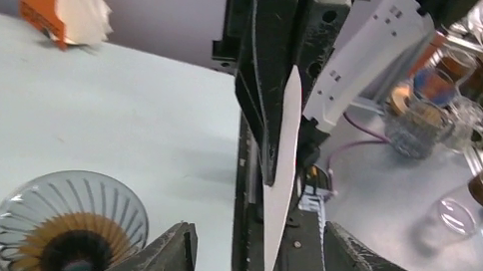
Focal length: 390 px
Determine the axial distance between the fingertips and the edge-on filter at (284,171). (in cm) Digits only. 8.0
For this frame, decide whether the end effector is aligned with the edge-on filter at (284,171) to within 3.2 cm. Nope.
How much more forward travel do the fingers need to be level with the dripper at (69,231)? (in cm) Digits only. 10.6
